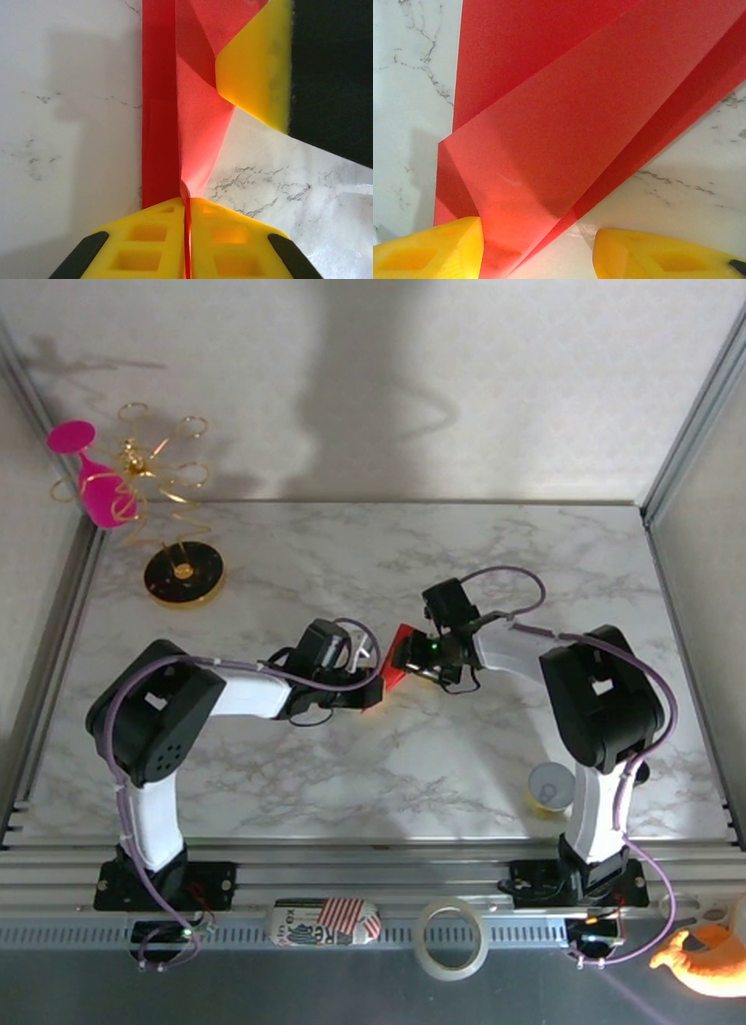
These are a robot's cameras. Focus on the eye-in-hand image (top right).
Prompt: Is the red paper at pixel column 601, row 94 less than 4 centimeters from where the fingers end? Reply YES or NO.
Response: NO

